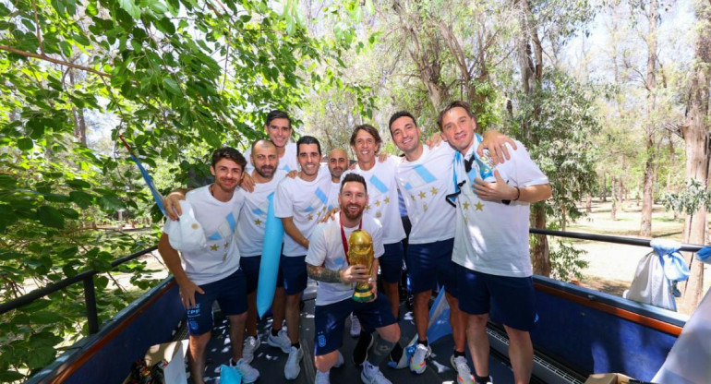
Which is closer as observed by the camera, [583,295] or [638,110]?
[583,295]

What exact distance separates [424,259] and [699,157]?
13.8 m

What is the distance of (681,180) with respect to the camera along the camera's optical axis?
1251 centimetres

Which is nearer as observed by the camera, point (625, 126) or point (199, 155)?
point (199, 155)

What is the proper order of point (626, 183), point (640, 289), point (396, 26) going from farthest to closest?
point (626, 183)
point (396, 26)
point (640, 289)

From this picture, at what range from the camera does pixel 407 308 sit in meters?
4.50

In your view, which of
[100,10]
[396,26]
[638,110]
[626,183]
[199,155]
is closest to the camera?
[100,10]

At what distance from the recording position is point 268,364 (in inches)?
131

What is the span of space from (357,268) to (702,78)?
14.5 meters

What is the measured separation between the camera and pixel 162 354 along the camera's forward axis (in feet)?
7.07

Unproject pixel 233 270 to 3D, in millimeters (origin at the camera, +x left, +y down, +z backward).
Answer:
(1130, 721, -2885)

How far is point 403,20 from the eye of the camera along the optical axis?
9.21 meters

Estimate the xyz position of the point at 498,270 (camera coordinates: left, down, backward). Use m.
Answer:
(-1.04, 0.58, -2.29)

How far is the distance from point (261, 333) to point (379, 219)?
7.68 feet

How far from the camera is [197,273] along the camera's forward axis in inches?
106

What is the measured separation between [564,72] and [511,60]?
62.9 inches

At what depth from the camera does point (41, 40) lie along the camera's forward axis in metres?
2.49

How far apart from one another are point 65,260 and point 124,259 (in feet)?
1.58

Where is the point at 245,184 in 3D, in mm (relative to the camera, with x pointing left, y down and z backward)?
(1128, -80, -3193)

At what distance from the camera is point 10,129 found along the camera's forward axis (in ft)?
8.36

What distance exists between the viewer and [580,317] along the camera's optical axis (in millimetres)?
2699

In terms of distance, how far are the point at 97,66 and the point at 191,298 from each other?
10.8ft

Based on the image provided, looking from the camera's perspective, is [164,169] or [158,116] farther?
[164,169]
